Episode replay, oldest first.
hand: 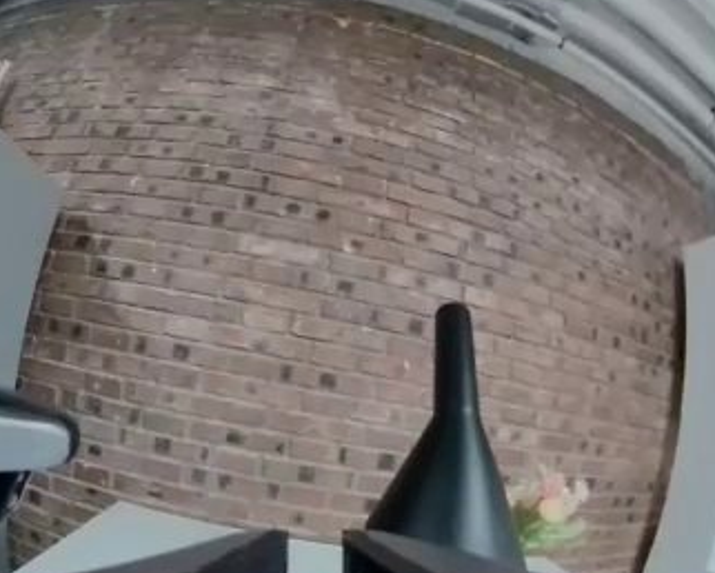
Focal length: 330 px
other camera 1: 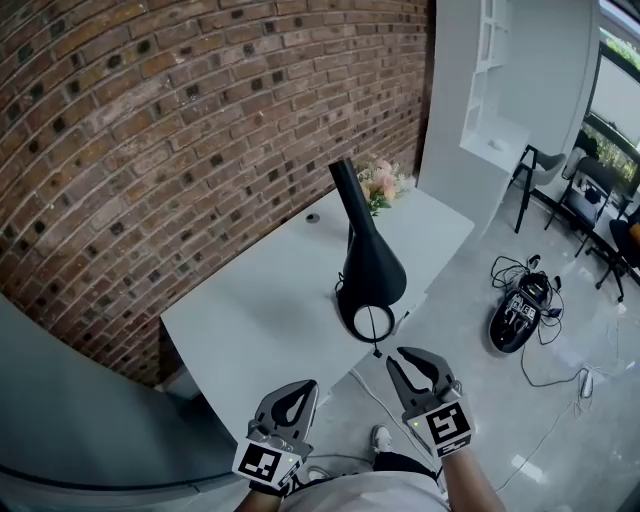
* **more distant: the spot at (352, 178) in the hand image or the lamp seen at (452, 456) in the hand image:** The spot at (352, 178) in the hand image.
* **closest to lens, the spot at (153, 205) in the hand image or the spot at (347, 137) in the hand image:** The spot at (153, 205) in the hand image.
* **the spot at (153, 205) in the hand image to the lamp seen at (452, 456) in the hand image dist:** 89 centimeters.
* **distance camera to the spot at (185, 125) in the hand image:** 88 centimeters.
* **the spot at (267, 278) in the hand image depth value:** 81 centimeters.
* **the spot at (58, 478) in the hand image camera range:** 56 centimeters.
